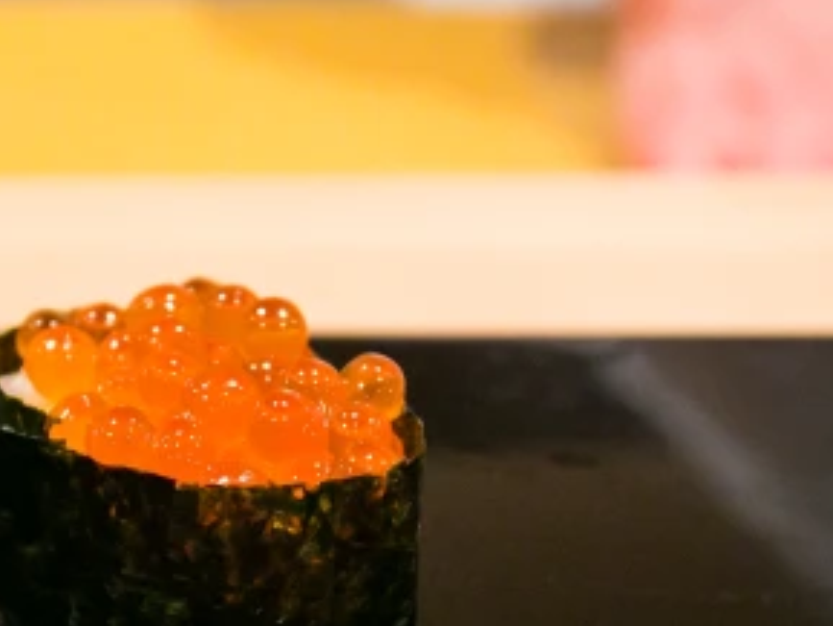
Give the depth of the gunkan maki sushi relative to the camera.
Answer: The photo places the gunkan maki sushi at a depth of 30.8 centimetres.
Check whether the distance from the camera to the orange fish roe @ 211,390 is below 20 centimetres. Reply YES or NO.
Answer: NO
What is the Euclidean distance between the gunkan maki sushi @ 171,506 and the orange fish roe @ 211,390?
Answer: The gunkan maki sushi @ 171,506 and the orange fish roe @ 211,390 sit about 1.3 centimetres from each other.
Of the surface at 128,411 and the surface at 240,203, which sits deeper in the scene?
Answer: Comparing the surface at 128,411 with the surface at 240,203, the object at greater depth is the surface at 240,203.
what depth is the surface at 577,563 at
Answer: In this image, the depth of the surface at 577,563 is roughly 34.0 centimetres.
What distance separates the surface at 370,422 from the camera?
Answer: The estimated depth of the surface at 370,422 from the camera is 31.4 centimetres.
